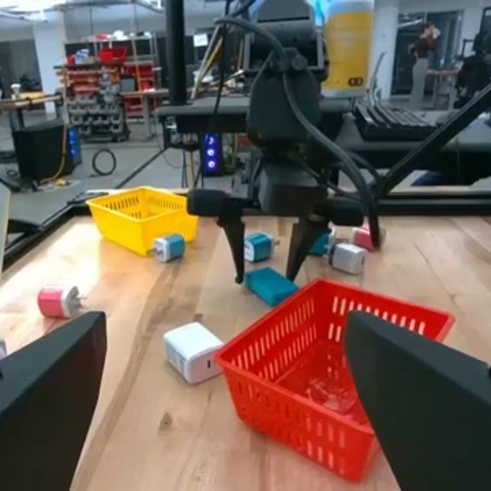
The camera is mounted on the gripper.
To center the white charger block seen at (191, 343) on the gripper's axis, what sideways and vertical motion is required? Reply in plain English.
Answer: Shift it 0.8 centimeters to the left and 14.1 centimeters down.
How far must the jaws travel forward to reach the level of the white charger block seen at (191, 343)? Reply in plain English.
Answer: Roughly 21.9 centimeters ahead of the tips.
